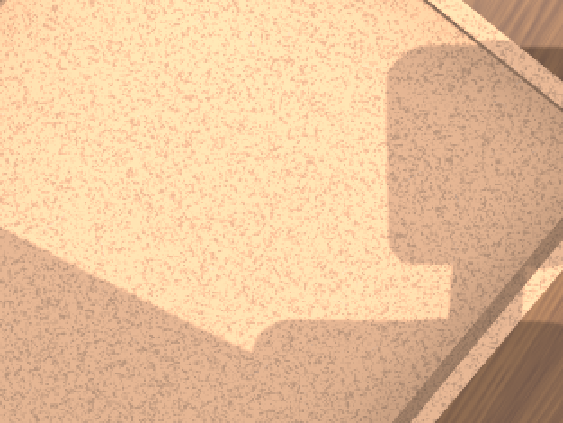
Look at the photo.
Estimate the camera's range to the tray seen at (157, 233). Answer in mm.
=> I'd say 256mm.
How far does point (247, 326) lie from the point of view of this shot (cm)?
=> 25.9cm, roughly.
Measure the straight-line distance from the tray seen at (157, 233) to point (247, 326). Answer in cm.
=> Roughly 3.4cm.
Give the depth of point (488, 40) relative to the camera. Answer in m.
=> About 0.228m.
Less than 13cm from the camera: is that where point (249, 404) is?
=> no
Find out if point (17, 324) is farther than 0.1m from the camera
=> yes
